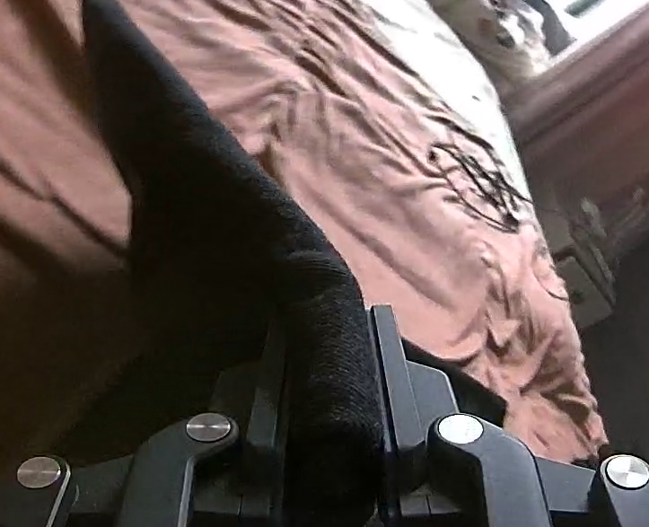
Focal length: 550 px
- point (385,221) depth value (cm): 64.7
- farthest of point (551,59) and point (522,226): point (551,59)
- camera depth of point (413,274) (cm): 64.8
